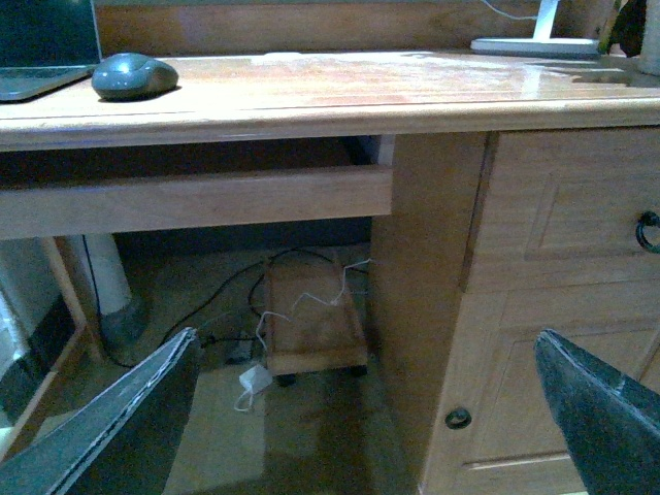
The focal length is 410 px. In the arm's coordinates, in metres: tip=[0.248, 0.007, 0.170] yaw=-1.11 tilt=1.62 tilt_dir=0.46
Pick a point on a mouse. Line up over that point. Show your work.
Mouse: at (127, 76)
Going straight down, the gripper lands at: (362, 363)
Offset right in the image: about -0.190 m
Offset up in the image: about 0.319 m
Image right, in the arm's axes = (cos(yaw), sin(yaw)) = (cos(-1.11), sin(-1.11)) = (0.445, -0.896)
Image up, in the arm's axes = (-sin(yaw), cos(yaw)) = (0.896, 0.445)
Move = offset right * image right + offset up * image up = -0.190 * (0.445, -0.896) + 0.319 * (0.896, 0.445) = (0.201, 0.312) m
Target = tip + move = (0.248, 0.007) + (0.201, 0.312) = (0.449, 0.319) m
Length of the move = sqrt(0.201^2 + 0.312^2) = 0.371 m
Lined up before moving (within 0.02 m)? 0.371 >= 0.02, so no
